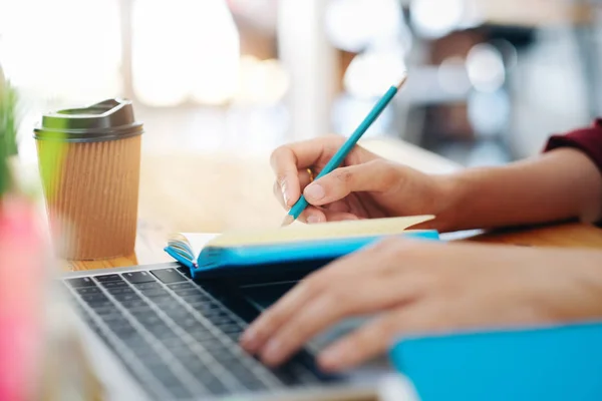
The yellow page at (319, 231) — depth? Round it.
Around 89cm
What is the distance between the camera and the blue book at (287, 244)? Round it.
Around 87cm
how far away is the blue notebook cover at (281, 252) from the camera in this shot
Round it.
Around 88cm
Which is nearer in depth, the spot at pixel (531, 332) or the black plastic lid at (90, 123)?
The spot at pixel (531, 332)
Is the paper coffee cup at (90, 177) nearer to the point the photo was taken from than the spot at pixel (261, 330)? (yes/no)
No
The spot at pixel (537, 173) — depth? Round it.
Around 120cm
